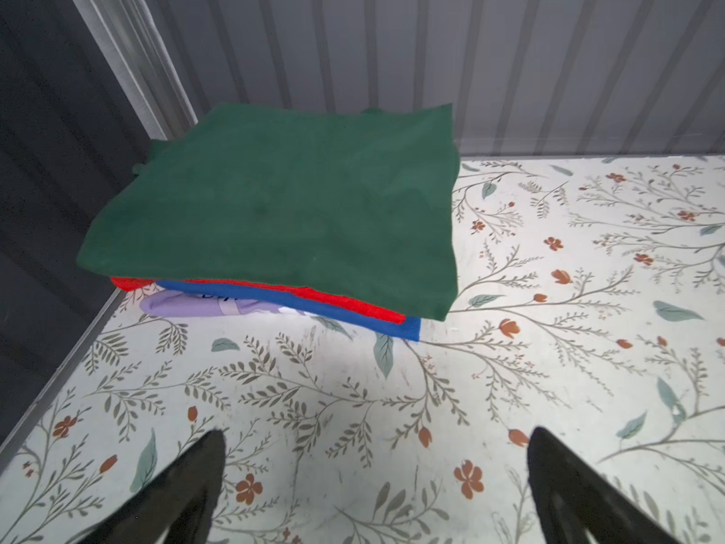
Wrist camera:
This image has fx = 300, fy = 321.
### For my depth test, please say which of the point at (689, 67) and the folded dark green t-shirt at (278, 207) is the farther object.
point at (689, 67)

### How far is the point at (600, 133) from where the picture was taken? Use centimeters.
39.0

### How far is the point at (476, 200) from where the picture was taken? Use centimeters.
33.3

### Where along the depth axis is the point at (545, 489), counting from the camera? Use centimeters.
8.3

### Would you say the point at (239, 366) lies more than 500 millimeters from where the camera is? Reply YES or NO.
NO

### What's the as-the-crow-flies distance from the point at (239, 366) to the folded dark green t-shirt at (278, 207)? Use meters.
0.117

